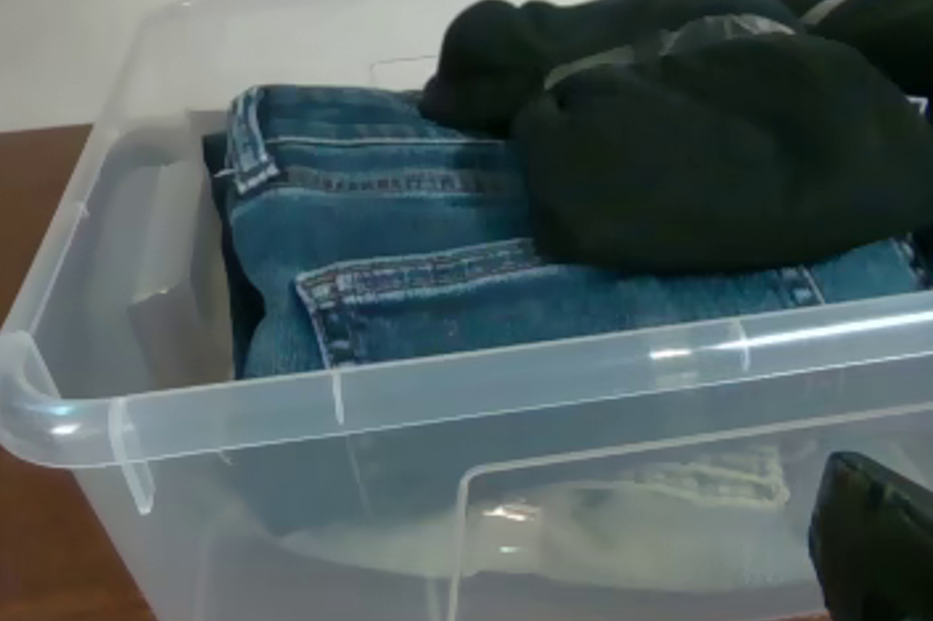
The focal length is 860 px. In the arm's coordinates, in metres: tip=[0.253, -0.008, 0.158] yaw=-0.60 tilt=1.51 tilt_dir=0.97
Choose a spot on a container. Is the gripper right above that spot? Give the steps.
Container: at (440, 513)
Where the gripper would land: below the image
Gap right in the image ≈ 0.004 m
Gap up in the image ≈ 0.078 m
Image right, in the arm's axes = (cos(yaw), sin(yaw)) = (cos(-0.60), sin(-0.60)) = (0.825, -0.565)
Image up, in the arm's axes = (-sin(yaw), cos(yaw)) = (0.565, 0.825)
Move = gap right × image right + gap up × image up = 0.004 × (0.825, -0.565) + 0.078 × (0.565, 0.825) = (0.047, 0.062) m
Target = tip + move = (0.253, -0.008) + (0.047, 0.062) = (0.300, 0.054) m
Length of the move = √(0.047² + 0.062²) = 0.078 m
Lined up (within 0.02 m)? 0.078 ≥ 0.02, so no
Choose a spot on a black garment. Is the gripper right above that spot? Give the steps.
Black garment: at (728, 157)
Where the gripper would land: below the image
Gap right in the image ≈ 0.090 m
Gap up in the image ≈ 0.149 m
Image right, in the arm's axes = (cos(yaw), sin(yaw)) = (cos(-0.60), sin(-0.60)) = (0.825, -0.565)
Image up, in the arm's axes = (-sin(yaw), cos(yaw)) = (0.565, 0.825)
Move = gap right × image right + gap up × image up = 0.090 × (0.825, -0.565) + 0.149 × (0.565, 0.825) = (0.158, 0.072) m
Target = tip + move = (0.253, -0.008) + (0.158, 0.072) = (0.411, 0.064) m
Length of the move = √(0.158² + 0.072²) = 0.174 m
Lined up (within 0.02 m)? 0.174 ≥ 0.02, so no
